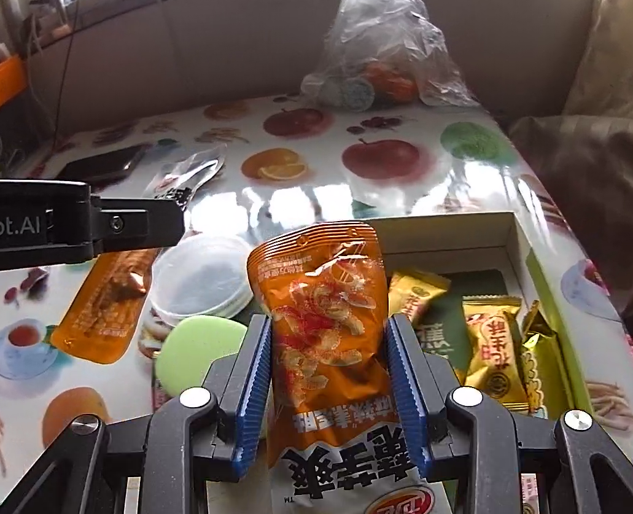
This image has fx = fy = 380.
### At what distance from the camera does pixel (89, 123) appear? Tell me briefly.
Depth: 609 millimetres.

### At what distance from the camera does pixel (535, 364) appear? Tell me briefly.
Depth: 172 millimetres.

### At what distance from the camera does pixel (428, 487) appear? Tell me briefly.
Depth: 95 millimetres.

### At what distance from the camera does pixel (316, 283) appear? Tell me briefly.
Depth: 125 millimetres.

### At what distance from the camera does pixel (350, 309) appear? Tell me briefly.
Depth: 121 millimetres.

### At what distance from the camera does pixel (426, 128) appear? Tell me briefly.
Depth: 421 millimetres.

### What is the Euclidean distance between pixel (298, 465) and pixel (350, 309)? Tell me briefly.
Roughly 52 millimetres.

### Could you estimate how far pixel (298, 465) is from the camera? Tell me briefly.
99 millimetres.

